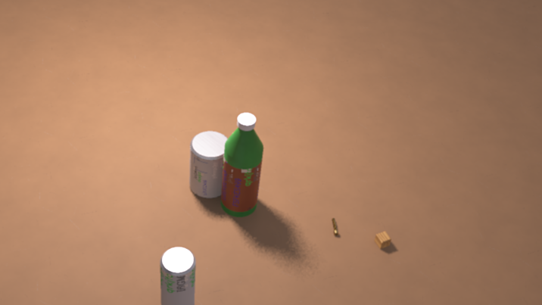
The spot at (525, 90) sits six feet from the camera.
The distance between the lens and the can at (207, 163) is four feet.
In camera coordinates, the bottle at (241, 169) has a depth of four feet.
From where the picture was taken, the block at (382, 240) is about four feet away.
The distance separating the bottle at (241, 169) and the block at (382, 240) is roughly one foot.
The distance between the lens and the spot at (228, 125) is five feet.
